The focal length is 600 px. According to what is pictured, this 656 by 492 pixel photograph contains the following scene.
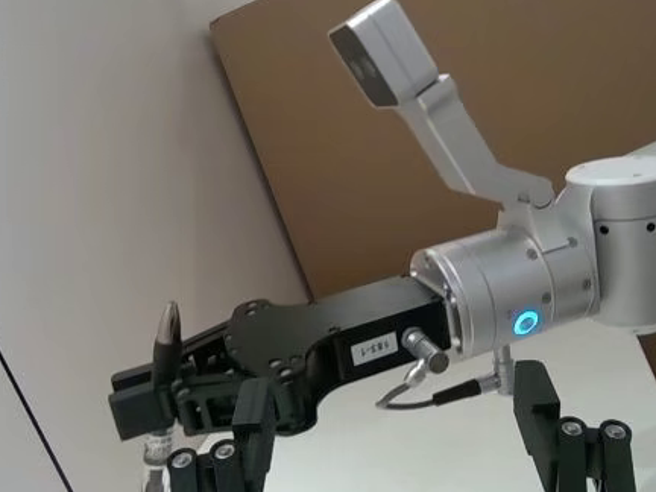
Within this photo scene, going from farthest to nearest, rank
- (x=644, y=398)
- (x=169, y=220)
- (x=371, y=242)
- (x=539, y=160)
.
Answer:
(x=371, y=242), (x=539, y=160), (x=169, y=220), (x=644, y=398)

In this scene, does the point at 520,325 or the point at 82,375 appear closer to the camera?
the point at 520,325

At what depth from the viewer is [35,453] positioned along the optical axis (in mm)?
523

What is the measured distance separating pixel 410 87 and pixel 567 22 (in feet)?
2.214

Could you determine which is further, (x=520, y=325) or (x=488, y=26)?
(x=488, y=26)

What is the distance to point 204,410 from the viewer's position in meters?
0.243

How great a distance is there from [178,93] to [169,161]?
12.3 centimetres

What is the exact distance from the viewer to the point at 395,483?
527 mm

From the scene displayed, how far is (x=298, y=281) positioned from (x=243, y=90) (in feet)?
1.118

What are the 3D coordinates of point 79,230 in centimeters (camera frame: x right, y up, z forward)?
(-25.1, 1.7, 62.4)

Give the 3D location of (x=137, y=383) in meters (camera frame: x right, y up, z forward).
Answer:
(-0.077, -0.055, 0.254)

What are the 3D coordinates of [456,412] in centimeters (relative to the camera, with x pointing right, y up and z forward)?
(13.1, -16.9, 61.8)

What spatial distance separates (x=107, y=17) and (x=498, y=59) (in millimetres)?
538

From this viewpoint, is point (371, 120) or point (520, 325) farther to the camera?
point (371, 120)

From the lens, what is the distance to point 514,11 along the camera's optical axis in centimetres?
81.7

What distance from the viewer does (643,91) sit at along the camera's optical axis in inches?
31.50

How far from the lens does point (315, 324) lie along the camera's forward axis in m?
0.263

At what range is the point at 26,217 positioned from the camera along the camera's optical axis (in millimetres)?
569

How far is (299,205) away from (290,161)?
0.249 ft

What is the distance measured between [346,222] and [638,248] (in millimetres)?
729

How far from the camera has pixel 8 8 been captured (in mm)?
604

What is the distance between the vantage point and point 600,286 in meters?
0.295

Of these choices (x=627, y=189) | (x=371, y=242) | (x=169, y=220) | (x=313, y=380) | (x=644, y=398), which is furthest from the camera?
(x=371, y=242)
